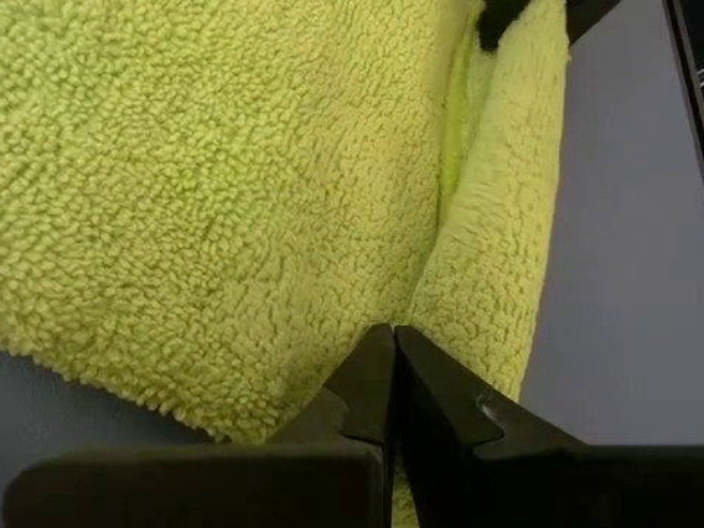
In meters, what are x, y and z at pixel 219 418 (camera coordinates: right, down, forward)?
(-0.026, 0.030, 0.093)

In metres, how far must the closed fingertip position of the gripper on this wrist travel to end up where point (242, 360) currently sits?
0.034

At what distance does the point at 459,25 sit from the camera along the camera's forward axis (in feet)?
0.503

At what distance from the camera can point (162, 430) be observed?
8.9cm

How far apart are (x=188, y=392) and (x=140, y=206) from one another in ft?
0.122

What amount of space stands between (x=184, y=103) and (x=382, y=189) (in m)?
0.052

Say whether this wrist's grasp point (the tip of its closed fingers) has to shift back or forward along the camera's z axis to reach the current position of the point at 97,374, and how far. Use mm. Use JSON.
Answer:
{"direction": "back", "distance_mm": 26}

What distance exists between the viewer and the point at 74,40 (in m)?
0.091

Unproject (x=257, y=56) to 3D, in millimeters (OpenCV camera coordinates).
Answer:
(-22, -48, 109)

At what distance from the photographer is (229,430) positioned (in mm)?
93

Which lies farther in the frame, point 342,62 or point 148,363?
point 342,62

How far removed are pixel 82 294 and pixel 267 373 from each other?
0.038 m

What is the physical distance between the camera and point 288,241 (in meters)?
0.105

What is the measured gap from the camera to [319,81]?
11.8 centimetres

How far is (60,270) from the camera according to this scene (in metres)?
0.084

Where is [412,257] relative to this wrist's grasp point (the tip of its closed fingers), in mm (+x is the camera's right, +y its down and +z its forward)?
(7, -22, 16)

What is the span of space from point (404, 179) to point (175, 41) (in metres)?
0.064

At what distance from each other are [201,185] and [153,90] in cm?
2.2

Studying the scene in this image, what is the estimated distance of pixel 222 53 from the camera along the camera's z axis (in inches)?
4.17

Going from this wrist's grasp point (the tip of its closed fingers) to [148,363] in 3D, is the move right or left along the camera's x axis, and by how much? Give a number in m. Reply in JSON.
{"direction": "left", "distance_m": 0.046}

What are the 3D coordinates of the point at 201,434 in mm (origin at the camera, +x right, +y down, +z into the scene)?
(-30, 34, 93)

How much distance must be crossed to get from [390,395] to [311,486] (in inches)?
1.66

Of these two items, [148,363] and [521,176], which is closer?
[148,363]

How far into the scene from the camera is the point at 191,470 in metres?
0.035

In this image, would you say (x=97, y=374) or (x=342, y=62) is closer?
(x=97, y=374)
